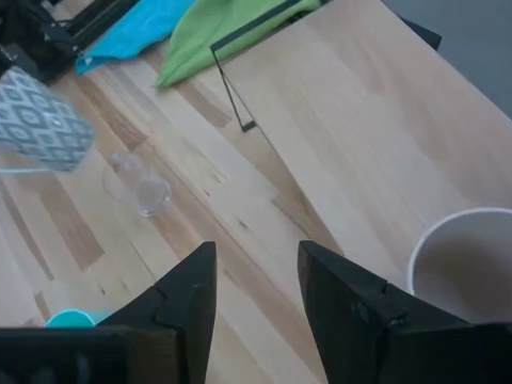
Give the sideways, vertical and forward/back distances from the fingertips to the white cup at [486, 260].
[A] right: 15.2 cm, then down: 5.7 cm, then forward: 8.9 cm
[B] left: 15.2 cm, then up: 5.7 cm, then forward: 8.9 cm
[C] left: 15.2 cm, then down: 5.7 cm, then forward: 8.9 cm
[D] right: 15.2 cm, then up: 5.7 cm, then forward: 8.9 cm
A
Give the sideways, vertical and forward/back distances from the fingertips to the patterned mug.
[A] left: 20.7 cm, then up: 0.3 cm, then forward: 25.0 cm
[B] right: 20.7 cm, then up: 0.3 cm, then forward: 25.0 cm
A
